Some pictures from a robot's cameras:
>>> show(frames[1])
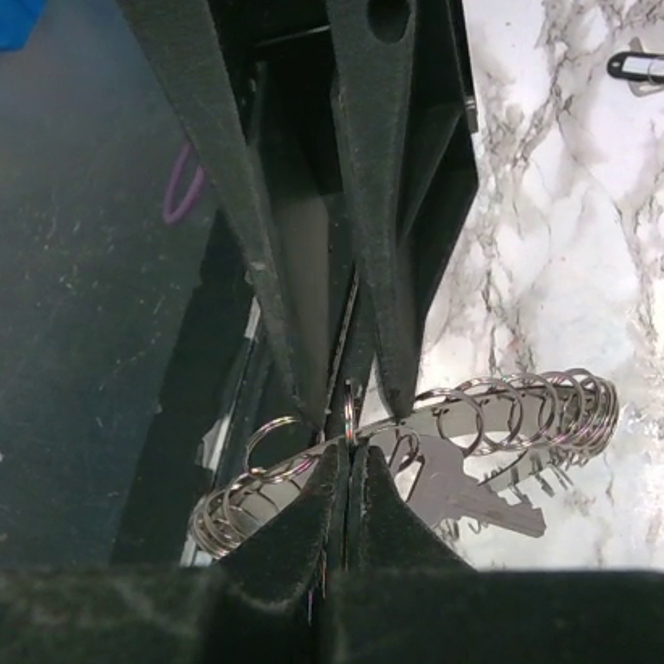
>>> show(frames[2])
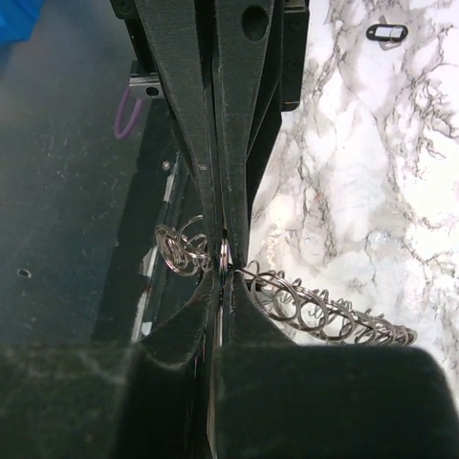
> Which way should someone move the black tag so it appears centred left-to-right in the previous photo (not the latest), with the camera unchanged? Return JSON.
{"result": "left"}
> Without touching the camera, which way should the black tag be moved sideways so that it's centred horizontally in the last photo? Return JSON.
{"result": "left"}
